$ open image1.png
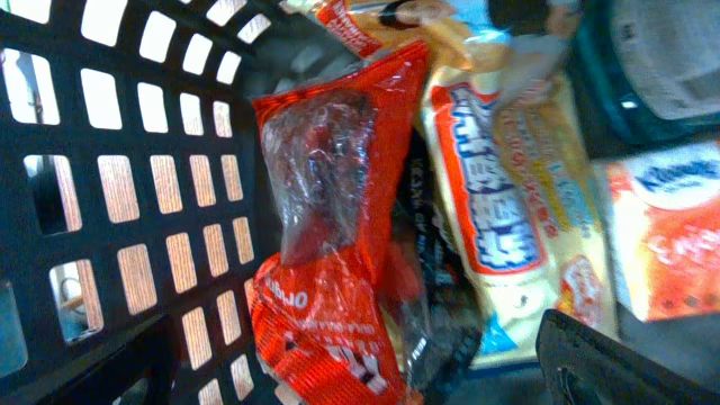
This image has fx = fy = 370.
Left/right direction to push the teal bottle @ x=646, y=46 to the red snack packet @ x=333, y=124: left.
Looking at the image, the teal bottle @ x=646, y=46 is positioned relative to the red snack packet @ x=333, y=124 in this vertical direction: up.
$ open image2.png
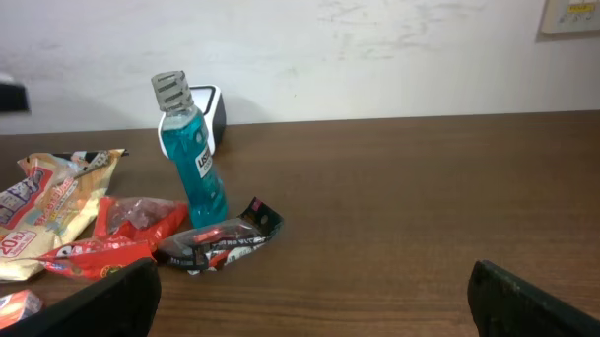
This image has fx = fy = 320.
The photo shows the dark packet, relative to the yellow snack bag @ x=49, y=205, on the right.
